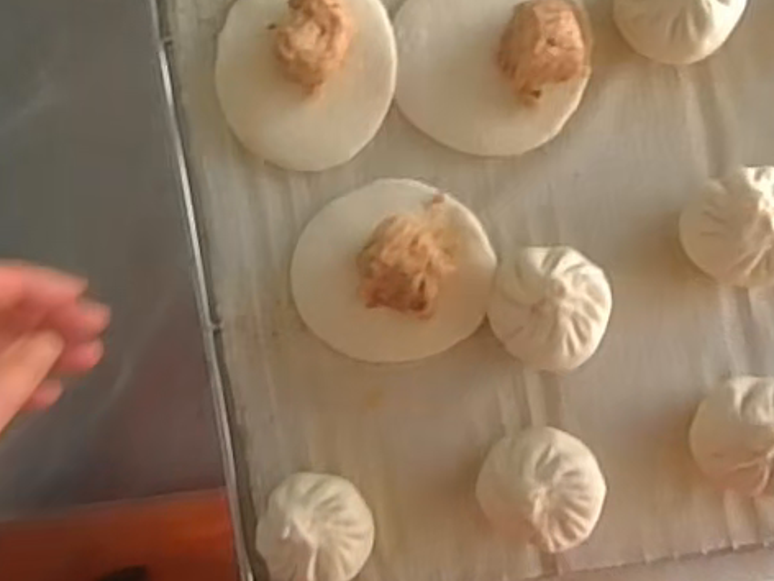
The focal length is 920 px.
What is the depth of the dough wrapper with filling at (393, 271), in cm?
44.2
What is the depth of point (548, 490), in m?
0.411
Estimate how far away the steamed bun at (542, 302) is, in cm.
43.0
